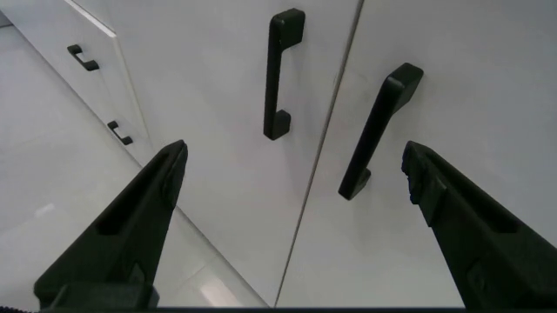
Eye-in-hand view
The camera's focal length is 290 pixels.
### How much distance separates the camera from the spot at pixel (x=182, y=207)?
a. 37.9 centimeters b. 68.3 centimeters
b

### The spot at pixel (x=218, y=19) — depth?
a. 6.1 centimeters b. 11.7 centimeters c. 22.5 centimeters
c

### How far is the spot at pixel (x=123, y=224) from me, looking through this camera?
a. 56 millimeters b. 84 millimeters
b

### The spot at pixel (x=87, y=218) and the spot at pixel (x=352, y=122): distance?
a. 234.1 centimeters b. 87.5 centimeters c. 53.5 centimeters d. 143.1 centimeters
b

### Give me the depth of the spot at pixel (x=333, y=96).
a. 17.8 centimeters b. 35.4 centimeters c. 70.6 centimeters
a

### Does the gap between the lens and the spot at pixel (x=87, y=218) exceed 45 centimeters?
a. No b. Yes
b

